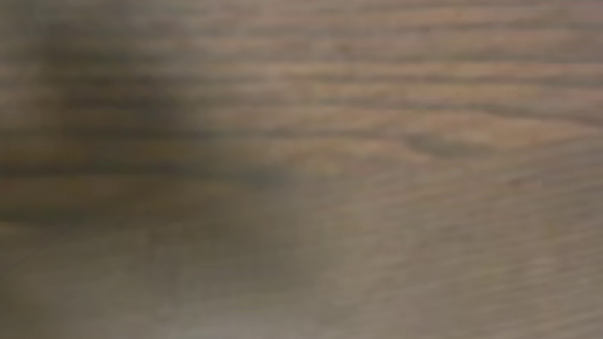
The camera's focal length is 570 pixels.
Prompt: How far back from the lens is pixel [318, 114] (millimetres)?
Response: ~257 millimetres

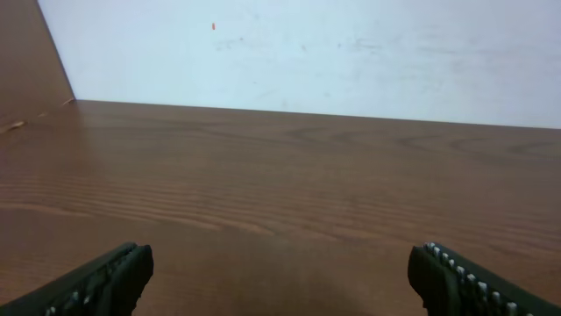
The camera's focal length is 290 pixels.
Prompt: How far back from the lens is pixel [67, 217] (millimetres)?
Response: ~341 millimetres

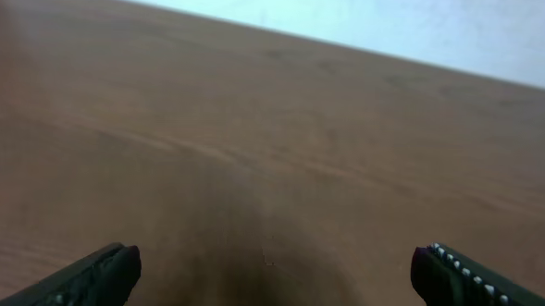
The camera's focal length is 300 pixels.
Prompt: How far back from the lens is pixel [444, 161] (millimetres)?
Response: ~346 millimetres

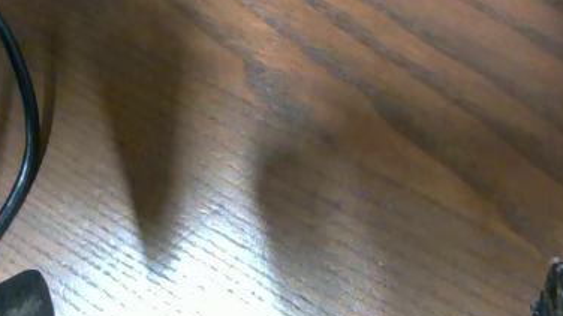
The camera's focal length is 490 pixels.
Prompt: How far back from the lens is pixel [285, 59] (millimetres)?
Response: ~163 millimetres

